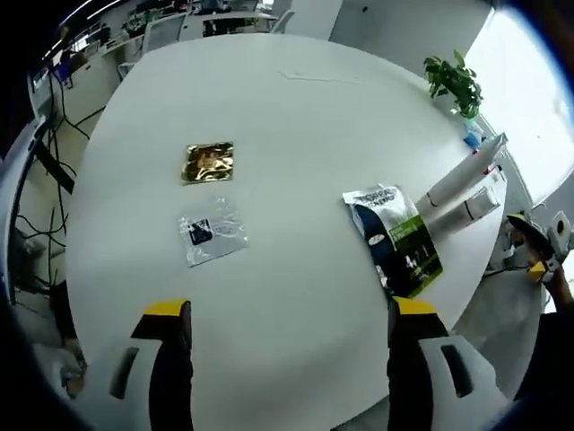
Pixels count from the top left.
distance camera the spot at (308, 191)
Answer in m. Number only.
0.219

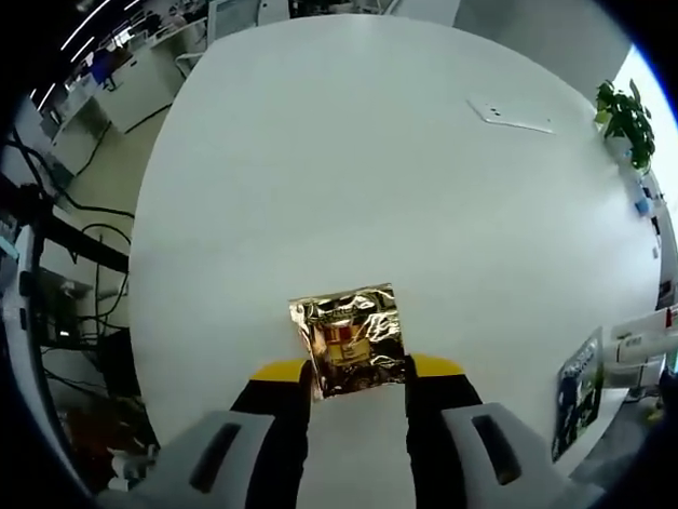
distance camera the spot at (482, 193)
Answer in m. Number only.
0.176

